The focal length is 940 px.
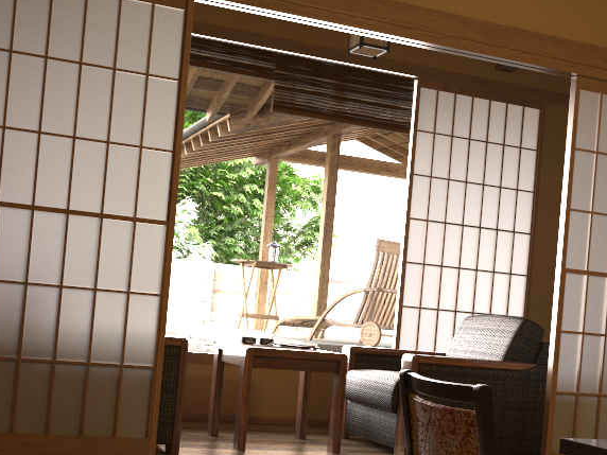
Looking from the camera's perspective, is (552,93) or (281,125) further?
(281,125)

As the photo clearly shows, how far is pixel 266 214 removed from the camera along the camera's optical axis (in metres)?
10.6

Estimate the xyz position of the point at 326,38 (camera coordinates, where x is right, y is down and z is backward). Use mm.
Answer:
(141, -1167, -5963)

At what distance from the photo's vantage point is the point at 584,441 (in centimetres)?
285

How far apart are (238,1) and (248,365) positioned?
5.49 feet

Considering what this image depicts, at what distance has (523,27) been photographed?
4498mm

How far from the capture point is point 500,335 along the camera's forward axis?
5.06m

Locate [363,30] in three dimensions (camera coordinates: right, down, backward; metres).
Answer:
(0.26, -0.86, -4.20)

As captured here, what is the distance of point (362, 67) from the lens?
6.07m

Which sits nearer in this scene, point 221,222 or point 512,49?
point 512,49

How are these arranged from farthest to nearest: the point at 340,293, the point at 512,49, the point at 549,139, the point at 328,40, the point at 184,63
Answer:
the point at 340,293 > the point at 549,139 > the point at 328,40 > the point at 512,49 > the point at 184,63

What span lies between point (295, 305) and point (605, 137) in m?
5.31

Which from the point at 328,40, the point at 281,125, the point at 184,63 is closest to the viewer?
the point at 184,63

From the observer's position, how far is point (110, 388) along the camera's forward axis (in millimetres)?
6286

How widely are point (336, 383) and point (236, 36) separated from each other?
2.27 m

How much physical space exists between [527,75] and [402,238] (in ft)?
4.75

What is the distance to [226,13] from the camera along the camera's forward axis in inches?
226

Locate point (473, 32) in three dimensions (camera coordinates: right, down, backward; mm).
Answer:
(774, -883, -4376)

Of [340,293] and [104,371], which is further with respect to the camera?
[340,293]

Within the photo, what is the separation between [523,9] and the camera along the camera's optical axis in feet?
14.8

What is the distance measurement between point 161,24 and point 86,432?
3.09 meters

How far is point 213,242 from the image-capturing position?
1874 cm

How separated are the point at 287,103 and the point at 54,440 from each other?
2945 mm
